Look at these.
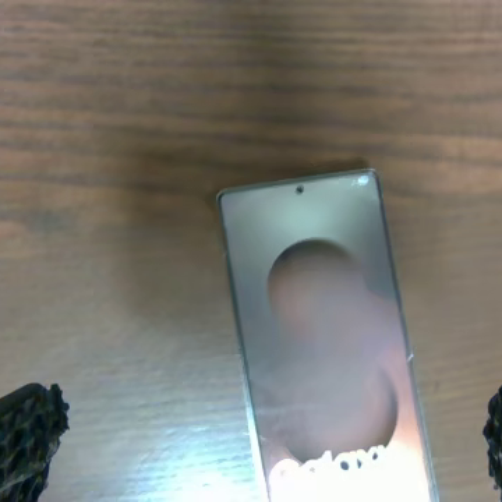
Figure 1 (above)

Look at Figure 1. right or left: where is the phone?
Right.
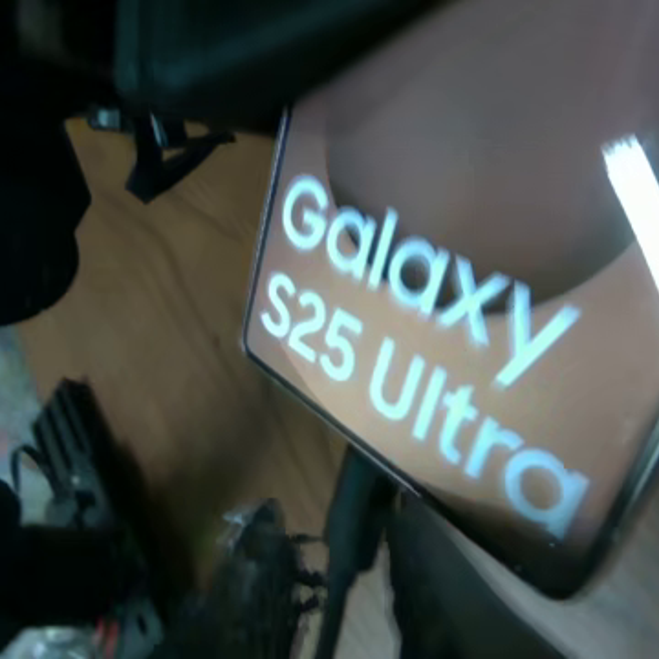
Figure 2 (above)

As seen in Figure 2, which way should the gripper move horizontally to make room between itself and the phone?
Left.
